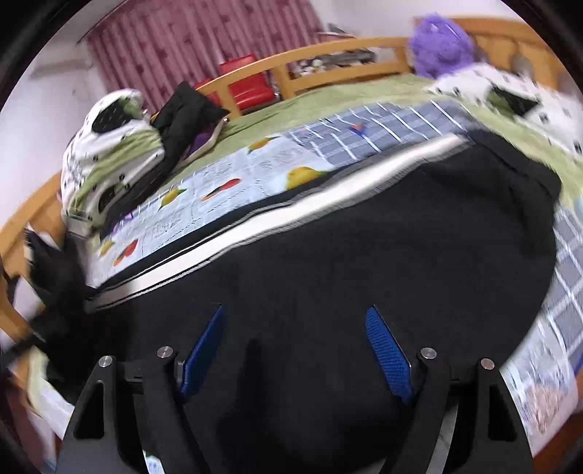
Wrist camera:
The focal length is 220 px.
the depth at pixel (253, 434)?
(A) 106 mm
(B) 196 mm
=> (A) 106 mm
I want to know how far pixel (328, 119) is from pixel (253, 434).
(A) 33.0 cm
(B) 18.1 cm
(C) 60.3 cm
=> (C) 60.3 cm
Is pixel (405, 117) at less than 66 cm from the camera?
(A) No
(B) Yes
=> (B) Yes
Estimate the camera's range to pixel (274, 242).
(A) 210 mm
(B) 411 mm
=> (A) 210 mm
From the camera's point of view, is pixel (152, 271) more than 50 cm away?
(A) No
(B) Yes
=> (A) No
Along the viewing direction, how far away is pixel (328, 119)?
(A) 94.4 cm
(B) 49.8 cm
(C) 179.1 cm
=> (B) 49.8 cm
